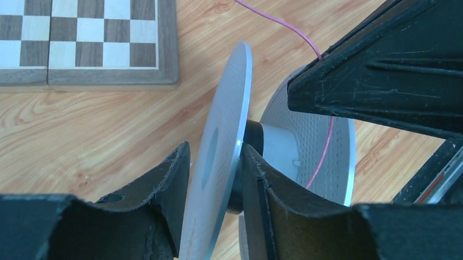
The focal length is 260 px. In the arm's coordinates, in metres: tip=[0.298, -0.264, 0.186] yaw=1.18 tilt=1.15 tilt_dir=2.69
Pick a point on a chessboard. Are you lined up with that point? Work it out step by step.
Chessboard: pixel (64, 31)
Going straight down, the gripper lands at: (194, 168)
Error right in the picture ≈ -0.159 m
Error up in the picture ≈ 0.149 m
Picture right, in the arm's axes = (cos(yaw), sin(yaw)) = (cos(1.18), sin(1.18)) = (0.381, 0.925)
Picture up, in the arm's axes = (-sin(yaw), cos(yaw)) = (-0.925, 0.381)
Move = error right × picture right + error up × picture up = -0.159 × (0.381, 0.925) + 0.149 × (-0.925, 0.381) = (-0.198, -0.090) m
New position = tip + move = (0.298, -0.264) + (-0.198, -0.090) = (0.100, -0.354) m
Length of the move = √((-0.198)² + (-0.090)²) = 0.217 m
Lined up (within 0.02 m)? 0.217 ≥ 0.02, so no
